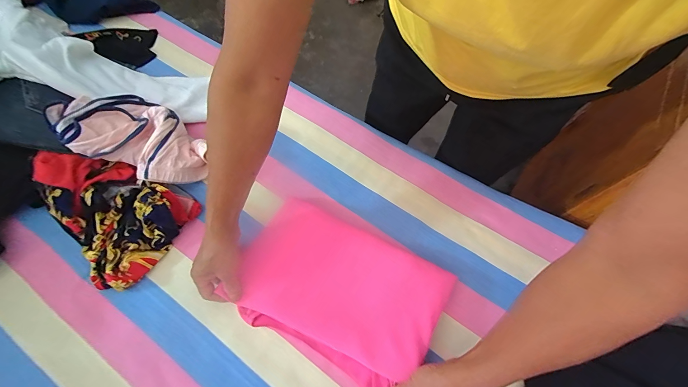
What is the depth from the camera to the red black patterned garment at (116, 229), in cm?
45.9
